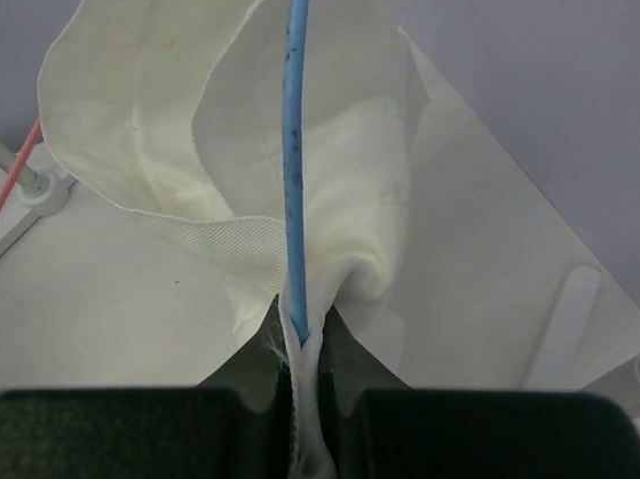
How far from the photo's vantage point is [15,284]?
547 millimetres

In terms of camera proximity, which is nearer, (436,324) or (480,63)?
(436,324)

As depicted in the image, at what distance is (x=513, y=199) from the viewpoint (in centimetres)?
52.6

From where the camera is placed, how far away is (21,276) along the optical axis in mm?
552

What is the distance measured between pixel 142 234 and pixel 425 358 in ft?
1.212

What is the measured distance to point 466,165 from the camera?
556 millimetres

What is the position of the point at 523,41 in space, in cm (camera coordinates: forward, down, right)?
(45.0, -19.7, 20.3)

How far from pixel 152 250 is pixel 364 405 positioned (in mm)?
547

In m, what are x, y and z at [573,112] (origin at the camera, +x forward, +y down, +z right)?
(0.427, -0.120, 0.240)

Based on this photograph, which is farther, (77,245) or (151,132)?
(77,245)

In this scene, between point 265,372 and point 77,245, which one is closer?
point 265,372

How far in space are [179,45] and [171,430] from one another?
0.734 feet

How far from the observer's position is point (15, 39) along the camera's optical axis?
56.2 cm

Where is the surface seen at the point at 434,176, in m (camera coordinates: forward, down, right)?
(0.552, -0.077, 0.140)

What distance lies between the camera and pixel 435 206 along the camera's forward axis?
20.97 inches

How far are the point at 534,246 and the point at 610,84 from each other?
0.599ft

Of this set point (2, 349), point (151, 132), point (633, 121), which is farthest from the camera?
point (2, 349)

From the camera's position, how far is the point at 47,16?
0.557m

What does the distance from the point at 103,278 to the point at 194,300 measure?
124 millimetres

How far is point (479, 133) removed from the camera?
57.7 centimetres

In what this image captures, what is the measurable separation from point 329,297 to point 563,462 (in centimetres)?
9.9

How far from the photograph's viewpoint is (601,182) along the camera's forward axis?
428 millimetres

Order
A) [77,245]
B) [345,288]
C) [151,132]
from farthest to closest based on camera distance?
[77,245] → [151,132] → [345,288]
